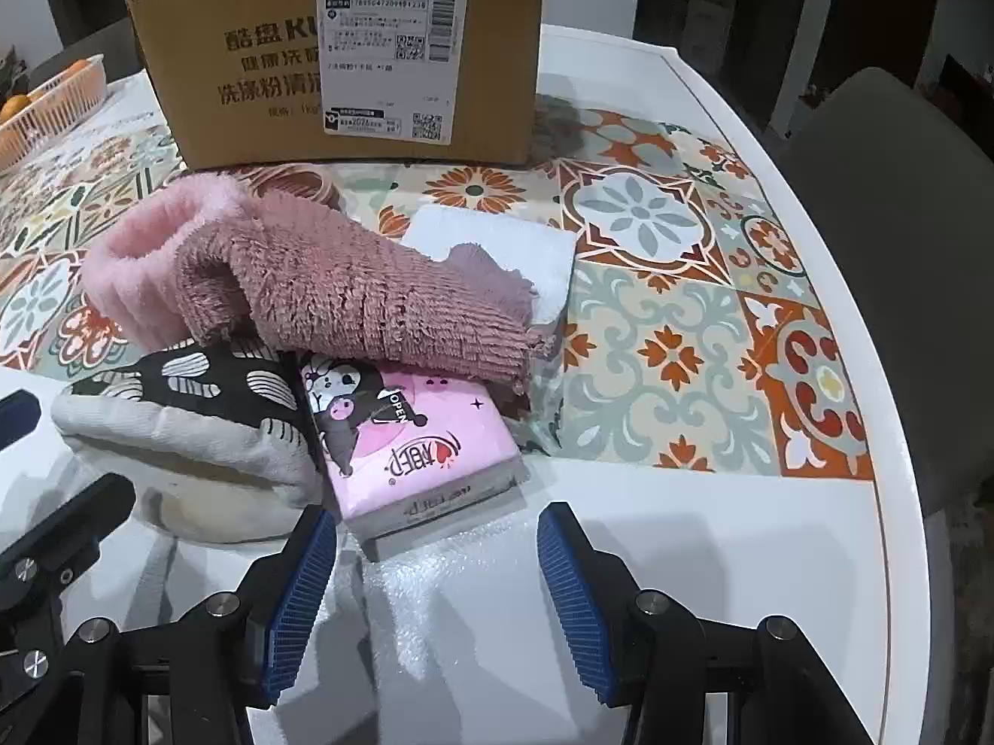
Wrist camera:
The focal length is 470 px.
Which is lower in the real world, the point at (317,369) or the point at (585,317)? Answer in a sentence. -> The point at (585,317) is lower.
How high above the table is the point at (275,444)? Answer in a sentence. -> It's 1.6 inches up.
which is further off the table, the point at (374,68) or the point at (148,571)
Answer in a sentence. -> The point at (374,68) is higher.
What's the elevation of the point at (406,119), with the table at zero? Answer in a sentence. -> It's 1.2 inches up.
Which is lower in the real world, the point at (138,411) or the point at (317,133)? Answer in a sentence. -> The point at (317,133) is lower.
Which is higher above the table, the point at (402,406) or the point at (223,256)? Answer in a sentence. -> It's the point at (223,256).
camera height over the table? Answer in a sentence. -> It's 5.5 inches up.
